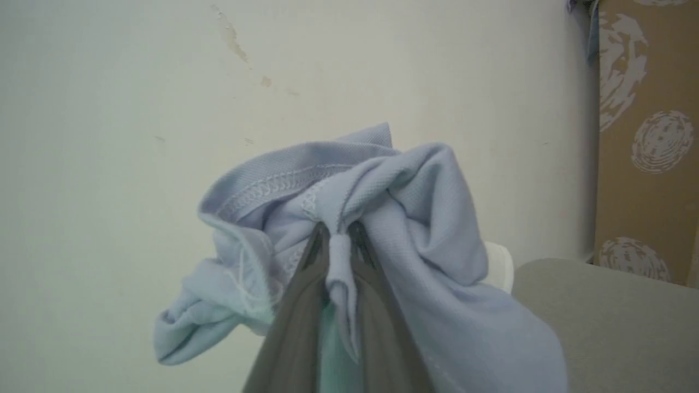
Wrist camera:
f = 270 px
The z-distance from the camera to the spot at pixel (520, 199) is 74.0 cm.
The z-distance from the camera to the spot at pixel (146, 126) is 36.8 cm.
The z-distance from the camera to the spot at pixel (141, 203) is 37.8 cm.
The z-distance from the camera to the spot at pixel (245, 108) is 41.9 cm.
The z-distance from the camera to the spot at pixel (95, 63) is 33.2 cm.
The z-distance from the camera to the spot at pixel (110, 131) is 35.1 cm.
